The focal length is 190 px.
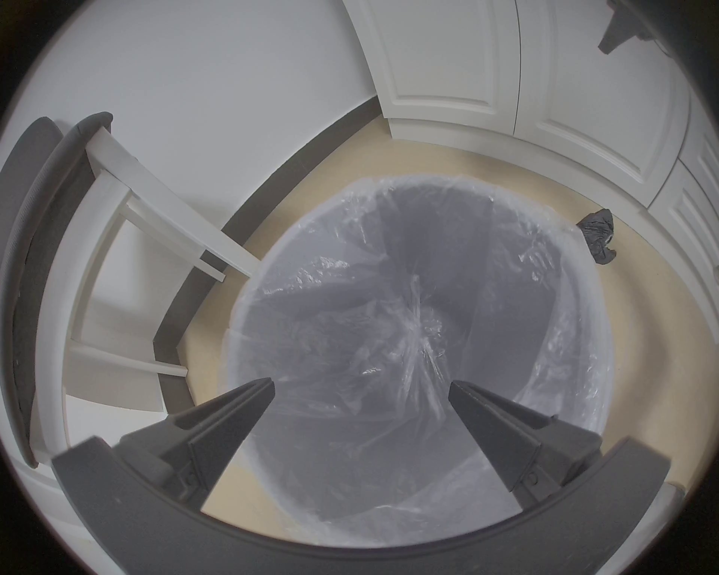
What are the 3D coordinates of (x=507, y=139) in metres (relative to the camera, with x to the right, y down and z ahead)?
(0.379, -0.380, 0.336)

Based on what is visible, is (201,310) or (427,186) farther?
(201,310)

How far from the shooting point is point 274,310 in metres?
0.136

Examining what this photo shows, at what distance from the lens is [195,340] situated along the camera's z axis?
488 millimetres

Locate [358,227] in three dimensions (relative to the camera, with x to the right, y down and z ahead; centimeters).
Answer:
(0.0, -4.6, 14.3)

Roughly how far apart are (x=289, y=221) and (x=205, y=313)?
0.399m

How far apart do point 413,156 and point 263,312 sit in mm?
611

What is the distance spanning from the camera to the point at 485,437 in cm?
5.8

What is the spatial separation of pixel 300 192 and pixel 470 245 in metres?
0.621

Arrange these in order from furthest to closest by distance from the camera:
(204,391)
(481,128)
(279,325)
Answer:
(204,391), (481,128), (279,325)

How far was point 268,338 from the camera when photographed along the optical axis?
13.1 cm

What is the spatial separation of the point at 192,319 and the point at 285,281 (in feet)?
2.147

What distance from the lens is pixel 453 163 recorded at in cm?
45.0

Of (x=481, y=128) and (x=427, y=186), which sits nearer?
(x=427, y=186)

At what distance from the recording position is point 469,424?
0.070 metres

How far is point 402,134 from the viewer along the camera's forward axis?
54.4 centimetres

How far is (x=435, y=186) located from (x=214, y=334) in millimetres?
621

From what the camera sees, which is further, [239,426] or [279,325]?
[279,325]

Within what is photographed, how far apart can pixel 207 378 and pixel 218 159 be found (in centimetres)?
60.6

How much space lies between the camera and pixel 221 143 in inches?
14.96

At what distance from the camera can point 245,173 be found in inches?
18.88

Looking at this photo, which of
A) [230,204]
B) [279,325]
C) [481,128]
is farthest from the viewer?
[230,204]

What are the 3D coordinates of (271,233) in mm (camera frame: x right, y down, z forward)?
(-270, -170, 556)
